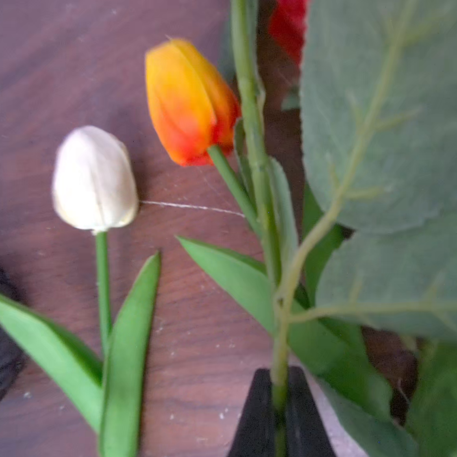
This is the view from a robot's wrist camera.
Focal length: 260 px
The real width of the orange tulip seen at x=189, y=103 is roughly 3.4 centimeters.
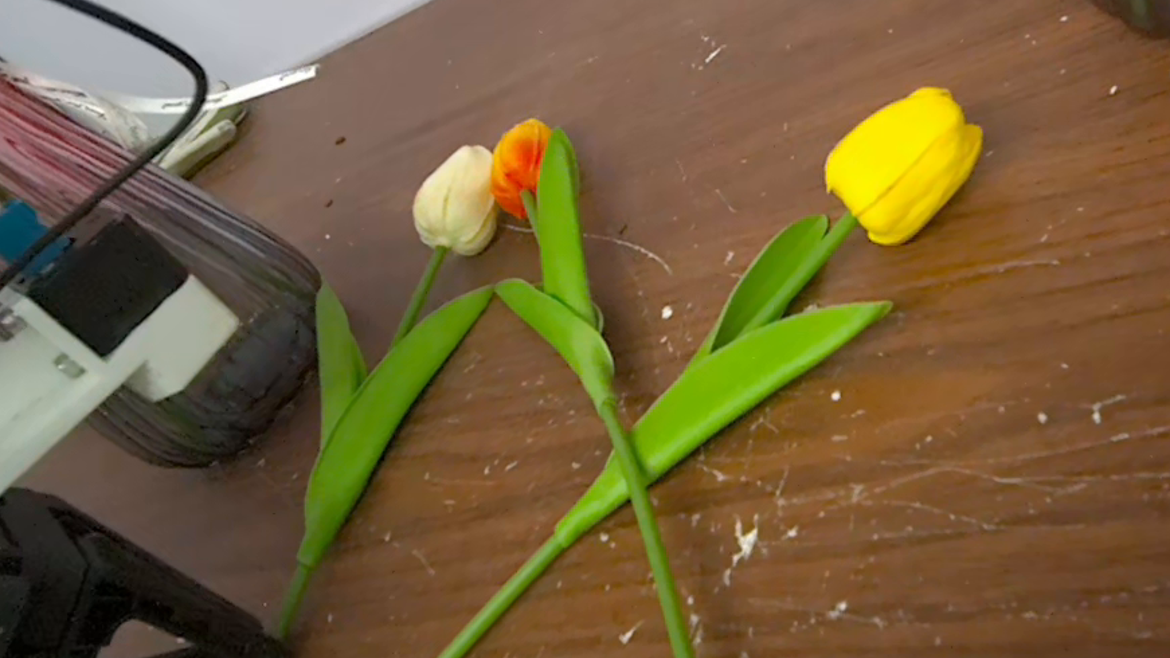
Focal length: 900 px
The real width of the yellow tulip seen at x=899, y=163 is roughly 4.3 centimeters.
